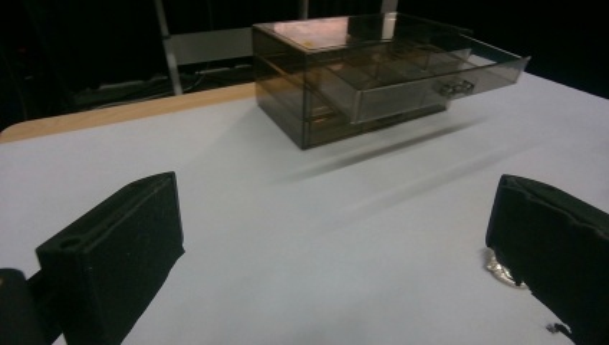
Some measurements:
<question>Tell which is farther away: pixel (280, 207) or pixel (188, 29).</question>
<answer>pixel (188, 29)</answer>
<question>Is it pixel (216, 273) or pixel (233, 72) that's closer to the camera?</question>
<answer>pixel (216, 273)</answer>
<question>How far do you reckon pixel (431, 158) is from pixel (188, 29)?</question>
<answer>166.4 centimetres</answer>
<question>Along the viewing direction, how far away is pixel (431, 158)?</question>
<answer>34.0 centimetres</answer>
<question>What's the range from the camera to pixel (168, 293)?</question>
<answer>20.6 centimetres</answer>
<question>Give me the range from the camera to pixel (224, 187).</question>
<answer>29.2 centimetres</answer>
<question>Let me check the distance from pixel (216, 273) to pixel (168, 293).</question>
<answer>3.2 centimetres</answer>
